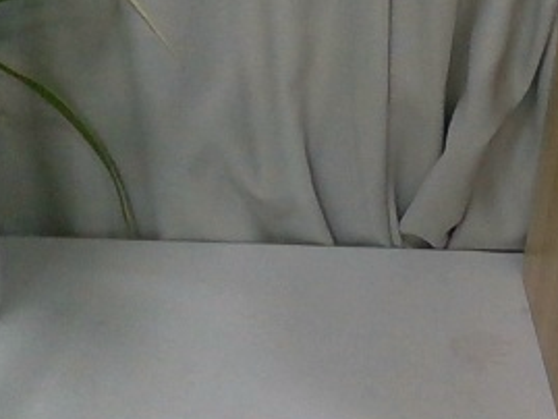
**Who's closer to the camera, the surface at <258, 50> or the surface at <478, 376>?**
the surface at <478, 376>

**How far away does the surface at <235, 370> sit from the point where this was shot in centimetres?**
roughly 51.2cm

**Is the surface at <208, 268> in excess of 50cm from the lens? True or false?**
true

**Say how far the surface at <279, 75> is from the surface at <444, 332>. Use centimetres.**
roughly 20.7cm

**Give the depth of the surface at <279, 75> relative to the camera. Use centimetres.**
roughly 58.1cm

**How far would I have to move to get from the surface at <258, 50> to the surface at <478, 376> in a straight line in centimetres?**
roughly 26.0cm

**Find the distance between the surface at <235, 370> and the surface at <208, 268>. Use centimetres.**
roughly 12.9cm

